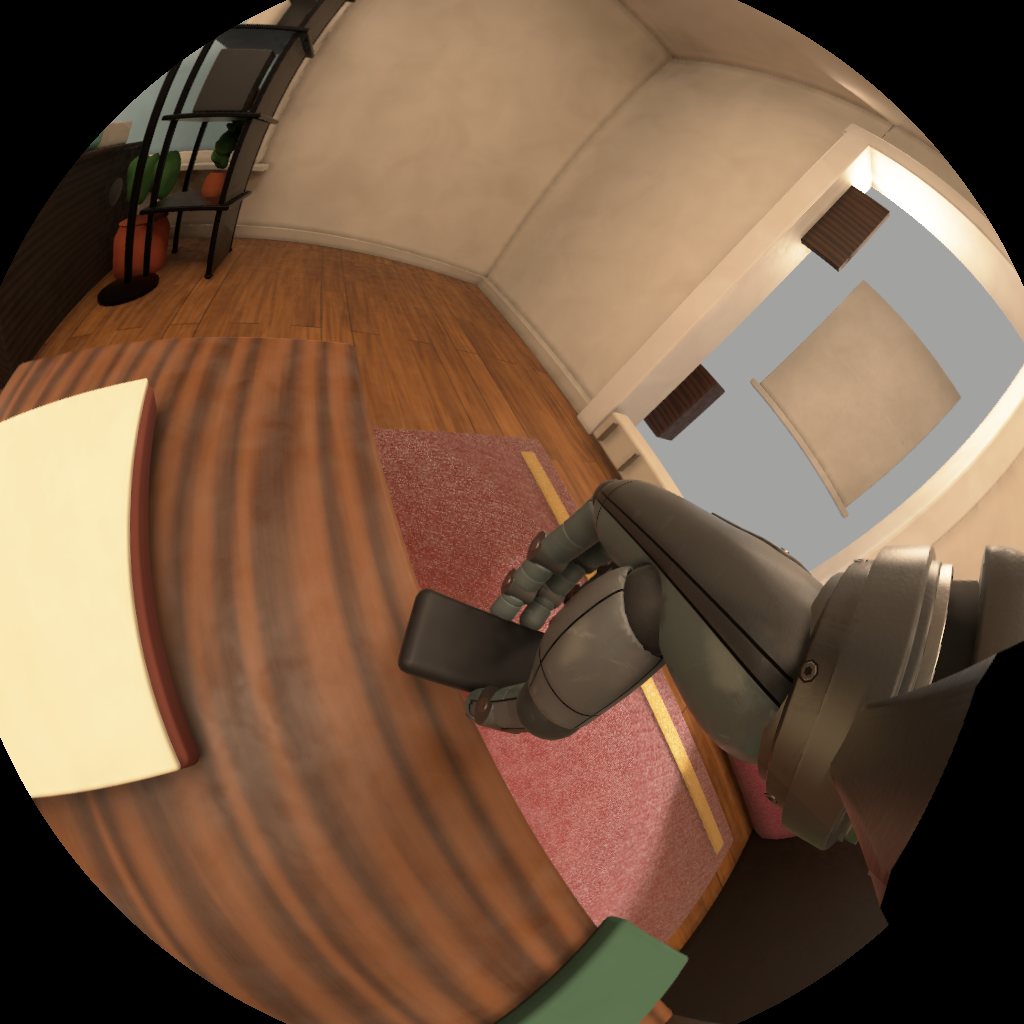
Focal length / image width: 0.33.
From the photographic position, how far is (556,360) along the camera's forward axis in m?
1.858

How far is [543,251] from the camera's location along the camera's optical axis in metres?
1.875

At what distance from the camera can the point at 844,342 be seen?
1303 millimetres

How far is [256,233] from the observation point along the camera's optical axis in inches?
45.41

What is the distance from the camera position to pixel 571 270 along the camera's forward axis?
1.733 meters

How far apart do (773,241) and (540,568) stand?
169.7cm

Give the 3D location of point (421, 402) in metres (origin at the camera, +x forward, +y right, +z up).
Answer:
(1.111, -0.317, 0.384)

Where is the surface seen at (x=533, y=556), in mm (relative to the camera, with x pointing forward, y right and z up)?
(179, 12, -24)

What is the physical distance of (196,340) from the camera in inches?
9.32

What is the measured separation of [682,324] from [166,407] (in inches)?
65.07

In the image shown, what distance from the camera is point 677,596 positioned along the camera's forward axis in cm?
7.0

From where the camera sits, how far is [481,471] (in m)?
1.052

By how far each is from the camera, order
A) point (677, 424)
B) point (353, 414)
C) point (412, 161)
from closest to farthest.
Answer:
point (353, 414), point (412, 161), point (677, 424)

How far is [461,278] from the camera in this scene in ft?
7.333

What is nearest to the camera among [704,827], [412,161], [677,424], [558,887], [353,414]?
[558,887]

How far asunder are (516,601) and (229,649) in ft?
0.632

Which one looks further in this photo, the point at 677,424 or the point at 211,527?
the point at 677,424

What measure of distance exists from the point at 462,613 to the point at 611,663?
4.55 inches

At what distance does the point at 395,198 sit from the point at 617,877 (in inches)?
132.27

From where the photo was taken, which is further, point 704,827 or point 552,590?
point 704,827

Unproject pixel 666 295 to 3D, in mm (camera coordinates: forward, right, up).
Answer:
(1328, 776, 1088)

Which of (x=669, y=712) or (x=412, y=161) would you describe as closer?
(x=669, y=712)

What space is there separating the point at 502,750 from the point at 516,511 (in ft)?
2.214
